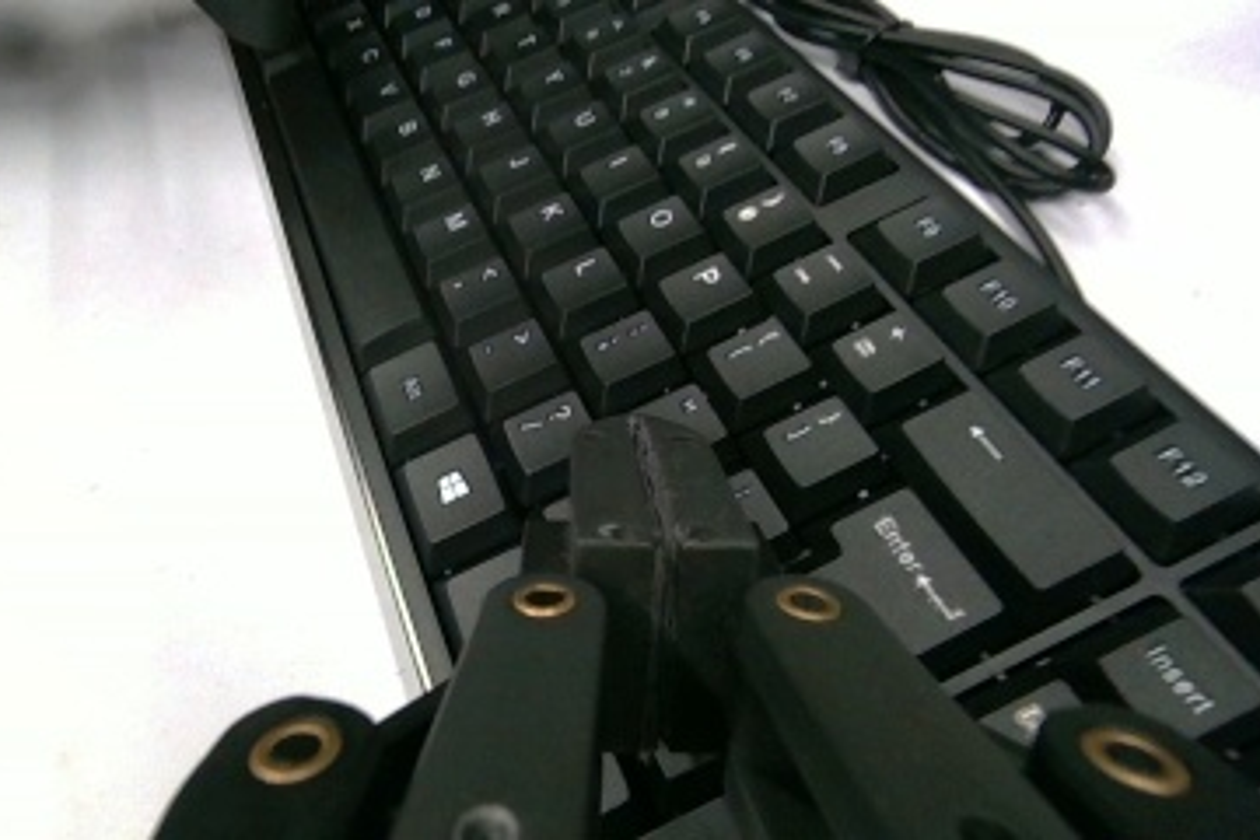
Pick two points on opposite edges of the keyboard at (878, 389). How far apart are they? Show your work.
Real size ~ 17.3 cm
Edges: (304, 289), (1259, 456)
Size in the image = sqrt((1259 - 304)**2 + (456 - 289)**2) = 969 px
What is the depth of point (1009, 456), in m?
0.115
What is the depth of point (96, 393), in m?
0.184
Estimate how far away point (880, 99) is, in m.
0.190
